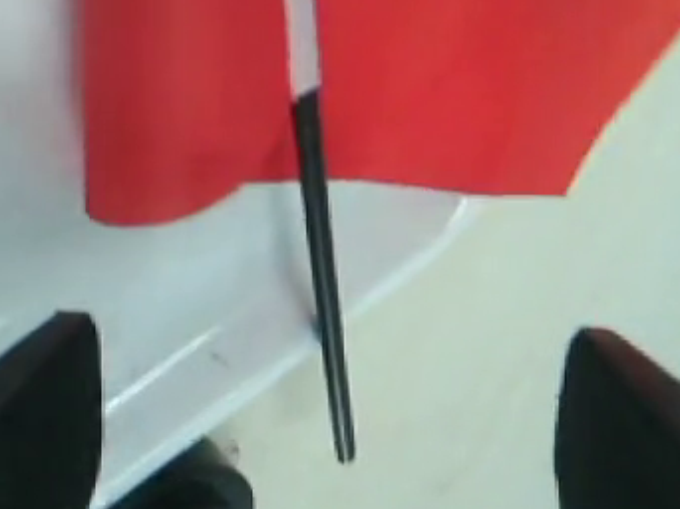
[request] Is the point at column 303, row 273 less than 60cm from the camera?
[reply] yes
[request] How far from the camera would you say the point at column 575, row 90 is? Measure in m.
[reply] Close to 0.294m.
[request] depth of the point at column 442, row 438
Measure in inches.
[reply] It's about 15.1in away.
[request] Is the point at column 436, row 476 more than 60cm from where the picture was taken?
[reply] no
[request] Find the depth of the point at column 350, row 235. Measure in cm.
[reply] Close to 24.4cm.
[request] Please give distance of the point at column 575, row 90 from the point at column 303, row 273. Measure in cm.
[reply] Close to 11.0cm.
